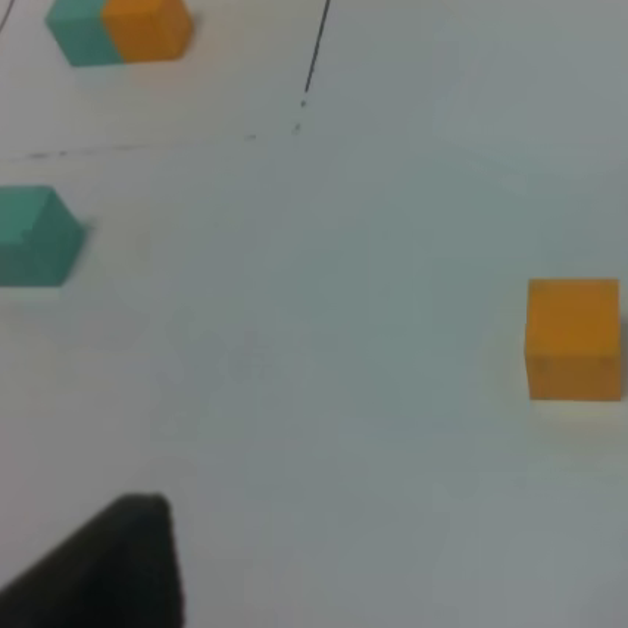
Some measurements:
1. Is the orange cube at (575, 336) still farther away than 0.12 meters along the line the tool tip is pointing? Answer yes or no.
Yes
2. Along the approach vector, what's the offset from the TCP to the teal cube at (21, 236)? Roughly is fine.
Approximately 0.35 meters
3. Is the gripper to the left of the teal cube at (21, 236) in the image? Answer yes or no.
No
4. Left or right of the claw is the orange cube at (575, 336)?
Right
